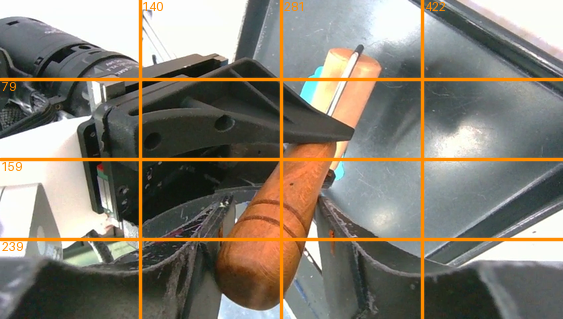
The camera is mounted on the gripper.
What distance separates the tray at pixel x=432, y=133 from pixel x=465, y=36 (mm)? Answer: approx. 72 millimetres
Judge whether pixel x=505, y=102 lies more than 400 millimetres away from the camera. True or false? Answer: false
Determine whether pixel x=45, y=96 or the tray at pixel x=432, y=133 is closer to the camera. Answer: pixel x=45, y=96
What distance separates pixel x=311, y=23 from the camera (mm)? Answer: approx. 302 millimetres
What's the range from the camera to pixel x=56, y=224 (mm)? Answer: approx. 116 millimetres
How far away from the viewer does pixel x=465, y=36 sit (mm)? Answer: approx. 198 millimetres
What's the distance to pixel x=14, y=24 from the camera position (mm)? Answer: approx. 158 millimetres
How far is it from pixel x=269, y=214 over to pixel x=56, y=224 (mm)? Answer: approx. 89 millimetres
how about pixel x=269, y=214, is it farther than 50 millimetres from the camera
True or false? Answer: true
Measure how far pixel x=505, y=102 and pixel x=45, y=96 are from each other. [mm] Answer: approx. 275 millimetres
